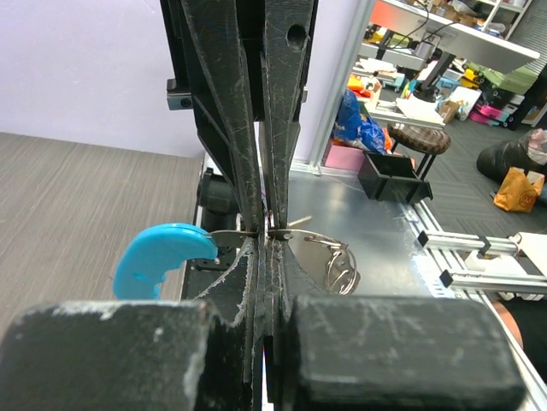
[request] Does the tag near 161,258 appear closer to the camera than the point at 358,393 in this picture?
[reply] no
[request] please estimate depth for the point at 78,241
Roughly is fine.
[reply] 23 in
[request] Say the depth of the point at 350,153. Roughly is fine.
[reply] 36 in
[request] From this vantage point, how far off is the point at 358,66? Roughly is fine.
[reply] 53 in
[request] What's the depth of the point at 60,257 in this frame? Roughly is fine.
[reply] 21 in
